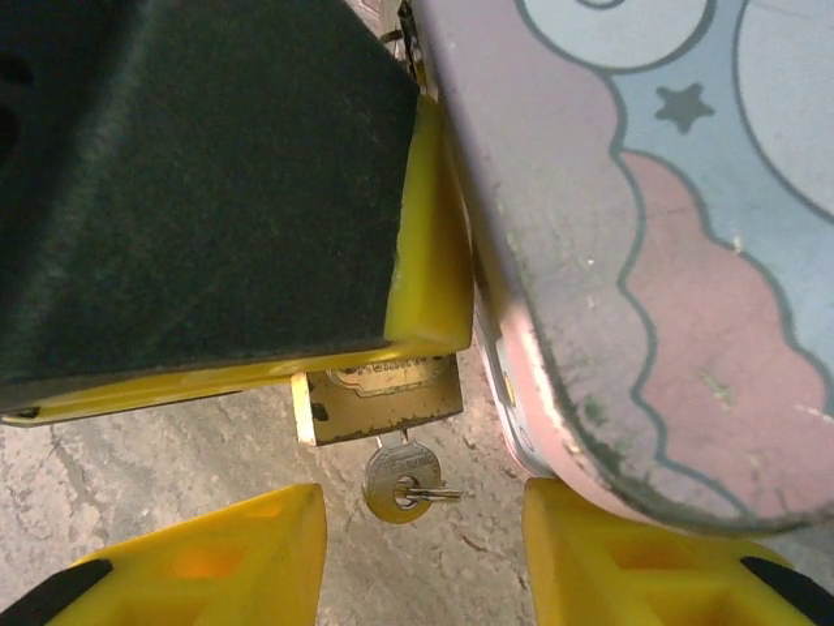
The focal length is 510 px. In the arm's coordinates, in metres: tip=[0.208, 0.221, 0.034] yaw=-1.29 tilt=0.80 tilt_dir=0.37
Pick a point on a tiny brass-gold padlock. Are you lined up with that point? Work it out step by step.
Tiny brass-gold padlock: pixel (379, 402)
Going straight down, the gripper lands at: (424, 506)
Gap right in the image ≈ -0.006 m
Gap up in the image ≈ 0.016 m
Image right, in the arm's axes = (cos(yaw), sin(yaw)) = (cos(-1.29), sin(-1.29)) = (0.277, -0.961)
Image up, in the arm's axes = (-sin(yaw), cos(yaw)) = (0.961, 0.277)
Move = gap right × image right + gap up × image up = -0.006 × (0.277, -0.961) + 0.016 × (0.961, 0.277) = (0.014, 0.010) m
New position = tip + move = (0.208, 0.221) + (0.014, 0.010) = (0.222, 0.231) m
Length of the move = √(0.014² + 0.010²) = 0.017 m
Lined up (within 0.02 m)? 0.017 < 0.02, so yes
